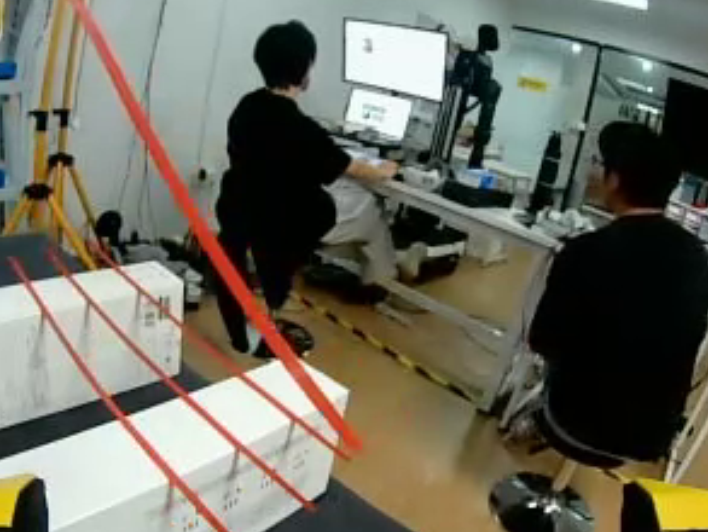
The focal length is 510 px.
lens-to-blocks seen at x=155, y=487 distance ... 0.24 metres
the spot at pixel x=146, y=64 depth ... 2.41 metres
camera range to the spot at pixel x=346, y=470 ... 1.51 metres
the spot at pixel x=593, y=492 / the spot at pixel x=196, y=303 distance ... 1.83 metres
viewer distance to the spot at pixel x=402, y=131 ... 2.50 metres
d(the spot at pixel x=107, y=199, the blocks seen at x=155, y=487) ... 2.63 metres
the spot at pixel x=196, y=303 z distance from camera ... 2.24 metres
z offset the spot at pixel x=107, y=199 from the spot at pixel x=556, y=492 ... 1.11 metres
